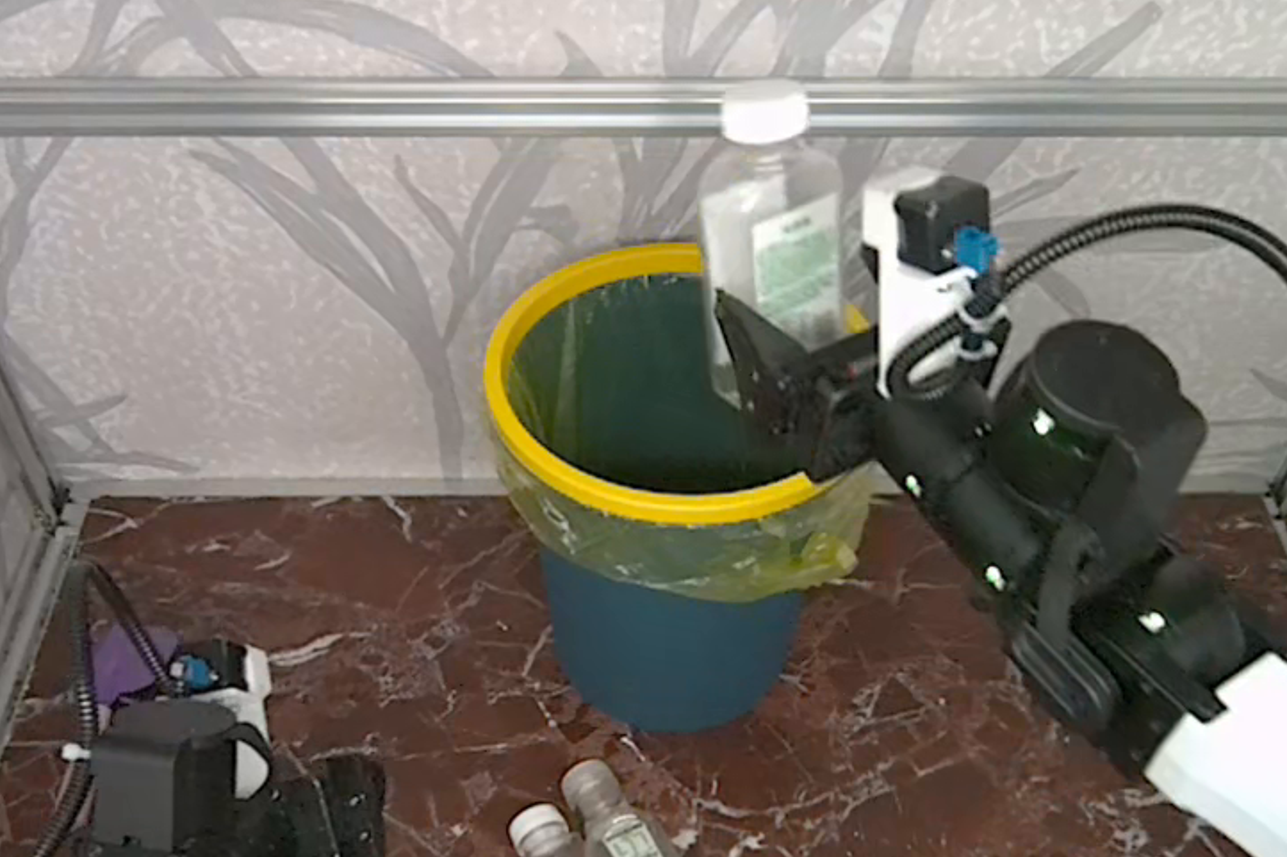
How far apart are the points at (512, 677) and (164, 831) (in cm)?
52.8
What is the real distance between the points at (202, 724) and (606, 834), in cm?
39.2
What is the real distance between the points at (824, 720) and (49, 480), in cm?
76.6
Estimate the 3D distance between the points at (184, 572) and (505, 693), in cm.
32.7
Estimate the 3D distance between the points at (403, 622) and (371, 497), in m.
0.159
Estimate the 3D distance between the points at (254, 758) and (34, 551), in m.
0.748
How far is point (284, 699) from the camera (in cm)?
109.6
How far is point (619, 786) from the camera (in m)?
1.023
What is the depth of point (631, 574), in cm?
88.1
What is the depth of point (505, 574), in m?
1.182
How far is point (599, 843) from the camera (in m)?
0.942
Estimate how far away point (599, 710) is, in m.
1.084
